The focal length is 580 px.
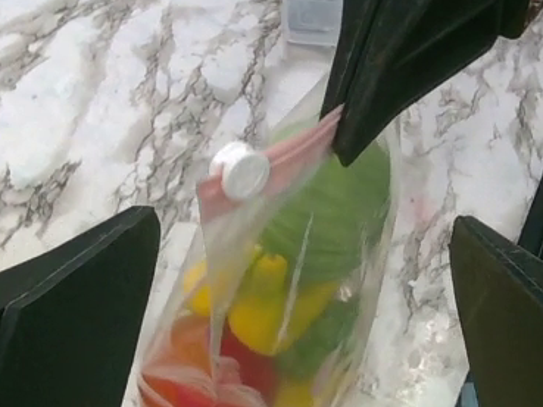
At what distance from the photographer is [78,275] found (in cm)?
10.7

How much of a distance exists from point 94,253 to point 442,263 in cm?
44.6

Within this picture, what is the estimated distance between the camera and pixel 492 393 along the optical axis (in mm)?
109

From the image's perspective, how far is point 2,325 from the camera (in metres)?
0.084

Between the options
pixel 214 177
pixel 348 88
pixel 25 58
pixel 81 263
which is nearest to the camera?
pixel 81 263

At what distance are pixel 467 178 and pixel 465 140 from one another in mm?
46

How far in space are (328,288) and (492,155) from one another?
348mm

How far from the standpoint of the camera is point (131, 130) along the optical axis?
537 mm

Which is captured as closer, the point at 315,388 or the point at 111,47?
the point at 315,388

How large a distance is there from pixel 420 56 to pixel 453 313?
347 millimetres

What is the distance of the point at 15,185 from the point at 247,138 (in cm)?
20.3

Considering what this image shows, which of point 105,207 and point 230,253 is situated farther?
point 105,207

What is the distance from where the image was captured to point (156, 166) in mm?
525

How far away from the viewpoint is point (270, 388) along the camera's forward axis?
1.054 ft

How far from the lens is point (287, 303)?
293 millimetres

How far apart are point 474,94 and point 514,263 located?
1.803 feet

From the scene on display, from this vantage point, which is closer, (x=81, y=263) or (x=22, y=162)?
(x=81, y=263)

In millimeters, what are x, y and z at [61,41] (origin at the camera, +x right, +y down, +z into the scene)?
(-205, -159, 571)

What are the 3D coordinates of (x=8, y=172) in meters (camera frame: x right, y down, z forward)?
(-0.221, -0.027, 0.505)

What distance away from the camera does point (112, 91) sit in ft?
1.815

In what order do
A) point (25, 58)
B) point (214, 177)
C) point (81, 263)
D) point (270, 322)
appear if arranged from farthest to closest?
1. point (25, 58)
2. point (270, 322)
3. point (214, 177)
4. point (81, 263)

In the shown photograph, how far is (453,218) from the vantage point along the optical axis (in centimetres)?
53.8

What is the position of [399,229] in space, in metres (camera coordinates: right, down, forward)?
(0.118, 0.024, 0.525)
